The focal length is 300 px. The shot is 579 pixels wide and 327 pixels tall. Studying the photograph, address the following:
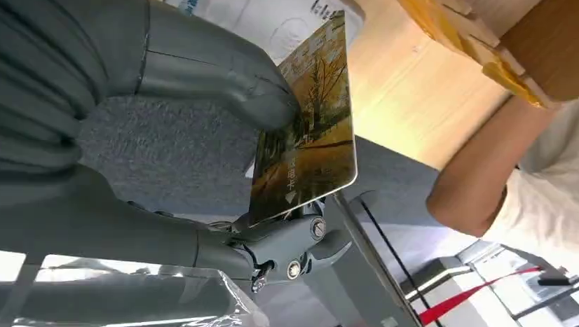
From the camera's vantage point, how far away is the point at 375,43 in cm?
25.7

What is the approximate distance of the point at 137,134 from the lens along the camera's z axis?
3.573 ft

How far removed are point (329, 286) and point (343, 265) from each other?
8.5cm

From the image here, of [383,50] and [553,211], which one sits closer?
[383,50]

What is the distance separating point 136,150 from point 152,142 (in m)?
0.07

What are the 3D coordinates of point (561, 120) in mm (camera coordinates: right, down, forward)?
(480, -77, 534)

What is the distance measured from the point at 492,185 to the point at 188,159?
43.50 inches

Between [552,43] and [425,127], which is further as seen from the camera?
[425,127]

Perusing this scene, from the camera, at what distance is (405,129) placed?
1.210 ft

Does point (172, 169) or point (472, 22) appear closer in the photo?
point (472, 22)

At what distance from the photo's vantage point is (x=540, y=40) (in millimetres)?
181

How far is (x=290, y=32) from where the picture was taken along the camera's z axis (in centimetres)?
19.2

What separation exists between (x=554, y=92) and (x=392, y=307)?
0.94 metres

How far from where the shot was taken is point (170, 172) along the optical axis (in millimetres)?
1283

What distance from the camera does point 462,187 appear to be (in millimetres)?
456

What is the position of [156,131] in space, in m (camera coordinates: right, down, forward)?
(-0.489, -0.119, 1.111)

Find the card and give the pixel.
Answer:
[308, 128]

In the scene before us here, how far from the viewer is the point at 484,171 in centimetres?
43.0
